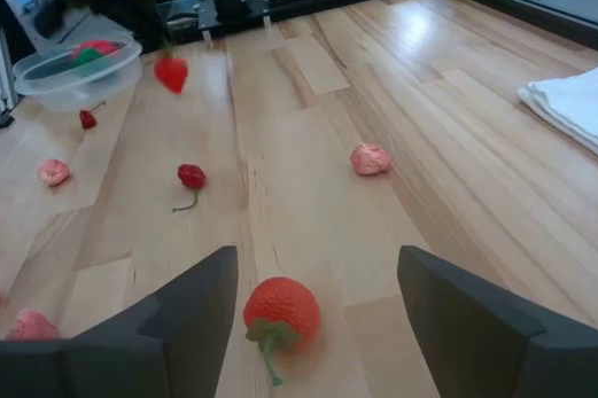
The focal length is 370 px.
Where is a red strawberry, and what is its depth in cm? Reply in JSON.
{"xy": [281, 310], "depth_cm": 18.7}
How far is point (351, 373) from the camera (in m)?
0.187
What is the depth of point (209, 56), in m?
0.578
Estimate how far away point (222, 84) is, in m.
0.490
